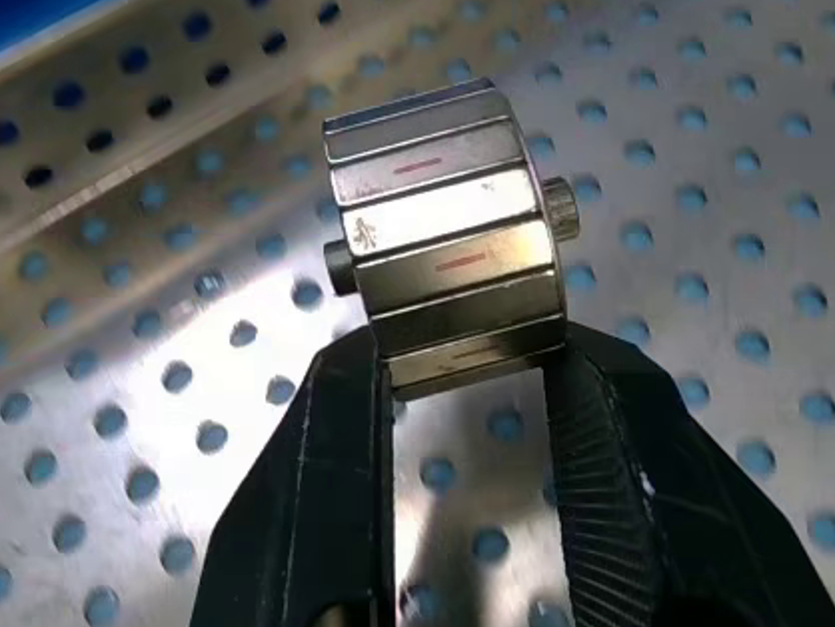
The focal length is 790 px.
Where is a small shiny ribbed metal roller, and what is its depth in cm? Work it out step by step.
Pixel: (452, 220)
Edges: (412, 95), (490, 376)
Size in the image = √((490 − 412)² + (376 − 95)²) = 292 px
True size ≈ 3.7 cm
Distance = focal length × true size / size in the image = 790 × 3.7 / 292 = 10.0 cm
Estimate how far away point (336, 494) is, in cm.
6.8
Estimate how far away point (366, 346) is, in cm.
9.0
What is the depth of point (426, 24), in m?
0.19
